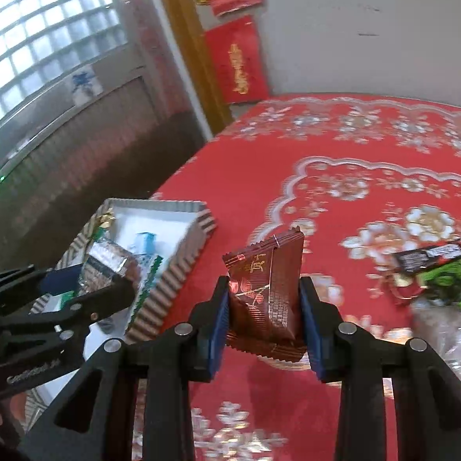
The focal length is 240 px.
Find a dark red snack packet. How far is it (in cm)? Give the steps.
Position in the image: (264, 272)
Endpoints: (229, 295), (298, 294)
Apparent size = √((298 − 229)² + (295 − 294)²) = 69 px
Physical size ≈ 3.1 cm
Distance = focal length × physical size ÷ apparent size = 240 × 3.1 ÷ 69 = 10.8 cm
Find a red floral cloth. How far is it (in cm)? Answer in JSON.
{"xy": [373, 176], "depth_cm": 28.6}
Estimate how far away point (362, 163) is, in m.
0.31
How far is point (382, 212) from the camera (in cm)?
24.3
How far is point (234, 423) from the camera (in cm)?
13.5
